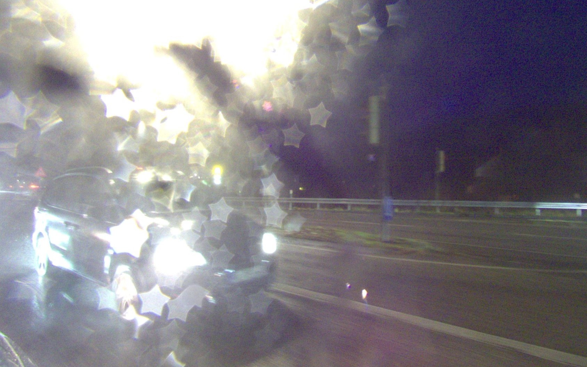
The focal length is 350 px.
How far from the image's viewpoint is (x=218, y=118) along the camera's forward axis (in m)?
2.32

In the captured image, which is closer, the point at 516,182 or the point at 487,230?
the point at 487,230

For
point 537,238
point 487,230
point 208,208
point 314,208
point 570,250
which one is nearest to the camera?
point 208,208

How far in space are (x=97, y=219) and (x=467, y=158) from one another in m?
64.5

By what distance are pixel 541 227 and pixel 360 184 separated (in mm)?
15041

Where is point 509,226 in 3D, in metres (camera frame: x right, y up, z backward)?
(7.75, -1.50, -12.50)

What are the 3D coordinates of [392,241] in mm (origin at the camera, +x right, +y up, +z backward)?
(2333, -1332, -8200)

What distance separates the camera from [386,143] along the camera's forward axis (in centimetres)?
821

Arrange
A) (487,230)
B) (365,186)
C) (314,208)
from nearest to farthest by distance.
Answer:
(487,230)
(314,208)
(365,186)

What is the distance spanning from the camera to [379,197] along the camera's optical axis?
928 inches

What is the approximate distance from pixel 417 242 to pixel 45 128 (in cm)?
2926

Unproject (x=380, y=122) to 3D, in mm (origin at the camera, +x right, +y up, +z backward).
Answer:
(2094, 1412, -8319)

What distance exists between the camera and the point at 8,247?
820cm

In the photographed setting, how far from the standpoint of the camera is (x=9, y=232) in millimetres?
11052

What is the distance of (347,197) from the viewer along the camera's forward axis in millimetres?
25993

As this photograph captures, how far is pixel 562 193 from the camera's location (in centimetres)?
2283

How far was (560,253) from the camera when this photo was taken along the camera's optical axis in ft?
24.0

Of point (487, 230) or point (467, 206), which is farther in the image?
point (467, 206)

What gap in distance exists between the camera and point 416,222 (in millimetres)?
14050

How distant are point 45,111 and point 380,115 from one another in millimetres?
28418

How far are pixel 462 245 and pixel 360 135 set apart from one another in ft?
11.6

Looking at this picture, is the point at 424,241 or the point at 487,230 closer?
the point at 424,241

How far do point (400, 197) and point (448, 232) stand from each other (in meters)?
13.4
